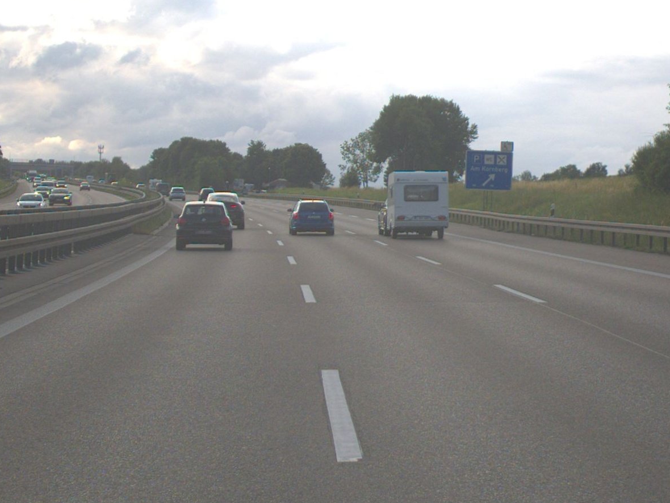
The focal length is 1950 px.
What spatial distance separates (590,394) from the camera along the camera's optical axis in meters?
15.1

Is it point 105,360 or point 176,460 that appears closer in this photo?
point 176,460

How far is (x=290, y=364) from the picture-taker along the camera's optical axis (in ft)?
57.7

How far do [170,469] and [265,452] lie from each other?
90cm

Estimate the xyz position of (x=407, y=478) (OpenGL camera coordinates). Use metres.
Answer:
(0.39, -1.22, -10.57)

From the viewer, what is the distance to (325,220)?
251ft

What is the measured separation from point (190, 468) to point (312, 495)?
3.65 ft

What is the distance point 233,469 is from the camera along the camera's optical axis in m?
11.0

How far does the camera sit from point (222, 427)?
1285 centimetres

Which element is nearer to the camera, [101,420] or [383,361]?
[101,420]

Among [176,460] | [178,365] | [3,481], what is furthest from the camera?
[178,365]

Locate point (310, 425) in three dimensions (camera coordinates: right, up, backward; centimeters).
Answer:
(-16, -115, -1297)

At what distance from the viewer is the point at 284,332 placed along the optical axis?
2171cm

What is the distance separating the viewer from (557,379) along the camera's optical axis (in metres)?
16.3

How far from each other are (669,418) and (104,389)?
4.54 meters

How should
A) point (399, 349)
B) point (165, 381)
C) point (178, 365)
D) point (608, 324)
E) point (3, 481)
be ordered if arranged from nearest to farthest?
point (3, 481), point (165, 381), point (178, 365), point (399, 349), point (608, 324)

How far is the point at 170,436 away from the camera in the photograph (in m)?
12.4

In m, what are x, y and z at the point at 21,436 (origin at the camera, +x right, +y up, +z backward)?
(-1.98, -1.16, -12.35)

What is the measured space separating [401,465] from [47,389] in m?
5.18

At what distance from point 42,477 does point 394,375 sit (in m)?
6.26

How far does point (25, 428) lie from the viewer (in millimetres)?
12866

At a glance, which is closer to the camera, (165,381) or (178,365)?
(165,381)

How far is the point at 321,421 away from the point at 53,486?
132 inches
